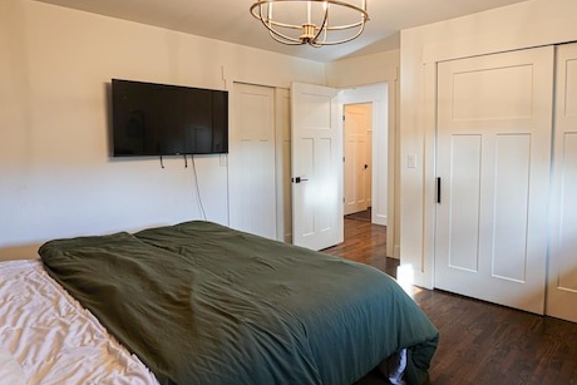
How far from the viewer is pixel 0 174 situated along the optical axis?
9.59 ft

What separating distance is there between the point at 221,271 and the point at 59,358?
85 centimetres

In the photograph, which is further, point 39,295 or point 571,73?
point 571,73

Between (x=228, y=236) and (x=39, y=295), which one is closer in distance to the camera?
(x=39, y=295)

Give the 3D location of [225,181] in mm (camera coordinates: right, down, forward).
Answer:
(-640, -126, 4041)

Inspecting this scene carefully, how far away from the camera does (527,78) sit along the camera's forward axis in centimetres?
268

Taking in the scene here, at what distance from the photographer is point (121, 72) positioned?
3.35m

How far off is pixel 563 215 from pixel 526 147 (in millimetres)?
569

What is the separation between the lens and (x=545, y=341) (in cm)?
245

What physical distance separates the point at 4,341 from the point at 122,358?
1.57 ft

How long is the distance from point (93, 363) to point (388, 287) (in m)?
1.31

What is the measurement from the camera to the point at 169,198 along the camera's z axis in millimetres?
3707

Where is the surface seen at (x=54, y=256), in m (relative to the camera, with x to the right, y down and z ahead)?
(-1.39, 0.38, 2.48)

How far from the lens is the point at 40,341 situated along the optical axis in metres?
1.48

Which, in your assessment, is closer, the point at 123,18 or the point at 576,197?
the point at 576,197

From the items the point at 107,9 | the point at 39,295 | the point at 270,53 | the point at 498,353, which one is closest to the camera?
the point at 39,295

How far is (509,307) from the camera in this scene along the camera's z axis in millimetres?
2977

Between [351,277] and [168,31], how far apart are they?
289 cm

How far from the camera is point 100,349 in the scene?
141cm

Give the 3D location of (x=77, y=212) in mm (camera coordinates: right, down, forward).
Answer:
(-1661, 150, 3234)

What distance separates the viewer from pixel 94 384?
1215mm

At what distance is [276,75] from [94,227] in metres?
2.40

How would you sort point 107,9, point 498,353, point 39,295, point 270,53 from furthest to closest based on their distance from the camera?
point 270,53 > point 107,9 > point 498,353 > point 39,295
